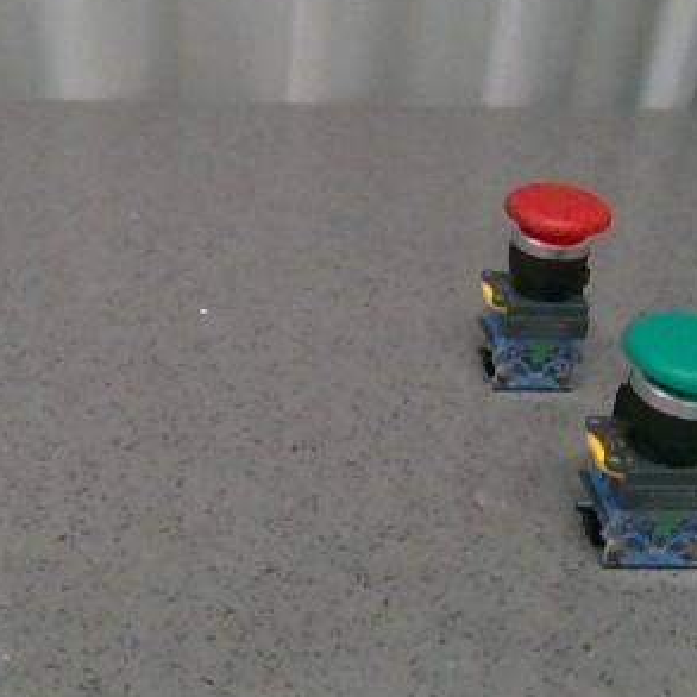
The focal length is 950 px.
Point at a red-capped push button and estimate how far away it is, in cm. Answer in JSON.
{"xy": [553, 210], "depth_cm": 33.9}
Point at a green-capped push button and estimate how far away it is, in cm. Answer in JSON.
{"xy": [695, 353], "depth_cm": 26.0}
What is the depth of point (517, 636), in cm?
26.8
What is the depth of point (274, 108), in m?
0.673
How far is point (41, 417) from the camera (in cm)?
35.6
